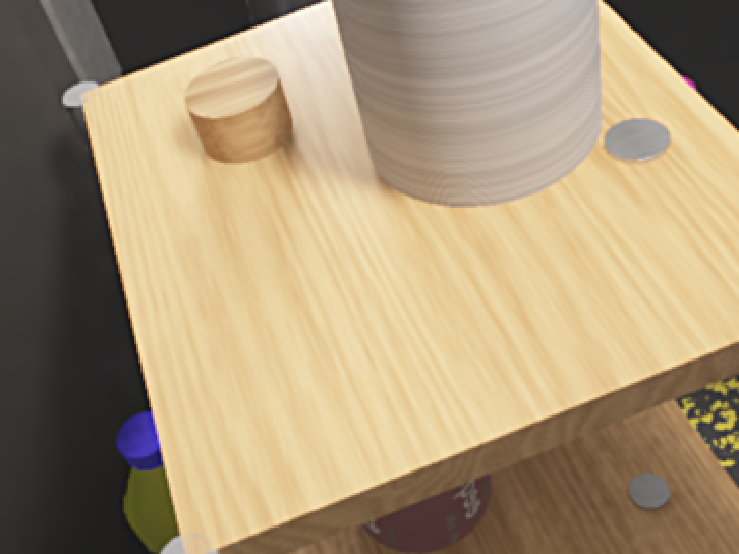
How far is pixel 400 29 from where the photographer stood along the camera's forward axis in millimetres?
285

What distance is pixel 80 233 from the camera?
1.649 feet

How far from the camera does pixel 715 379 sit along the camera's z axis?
0.927 feet

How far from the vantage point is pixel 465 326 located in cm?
29.5

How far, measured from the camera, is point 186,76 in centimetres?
41.8

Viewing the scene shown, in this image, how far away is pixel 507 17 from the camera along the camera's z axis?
0.28 m

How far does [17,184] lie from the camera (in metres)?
0.47

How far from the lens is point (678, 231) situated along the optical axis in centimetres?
30.5

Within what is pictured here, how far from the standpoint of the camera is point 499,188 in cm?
32.3
